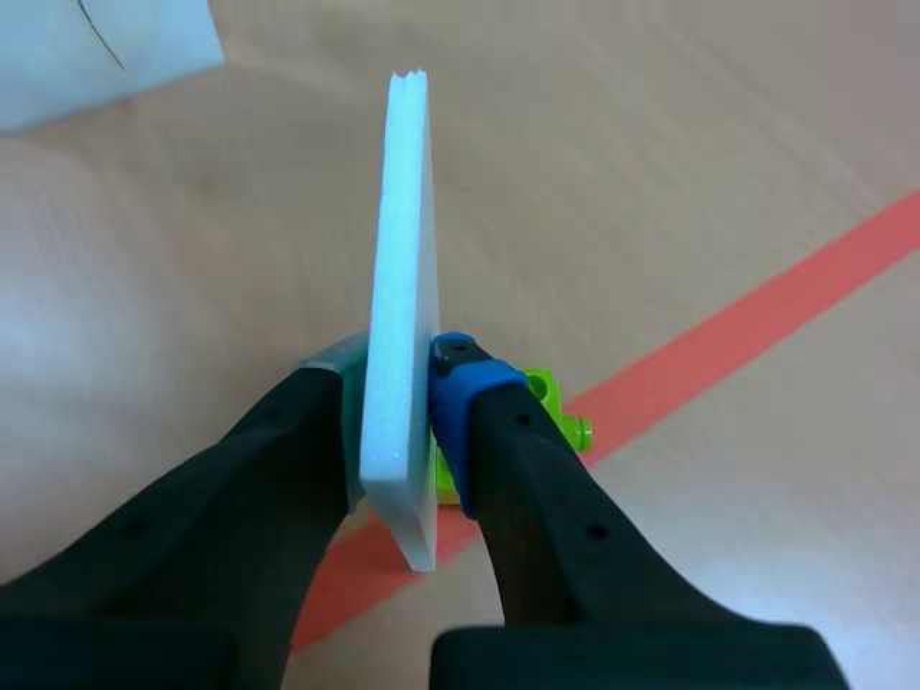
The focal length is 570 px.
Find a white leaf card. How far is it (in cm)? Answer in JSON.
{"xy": [400, 302], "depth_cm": 9.2}
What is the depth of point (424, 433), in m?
0.103
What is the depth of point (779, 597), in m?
0.160
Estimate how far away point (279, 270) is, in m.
0.207
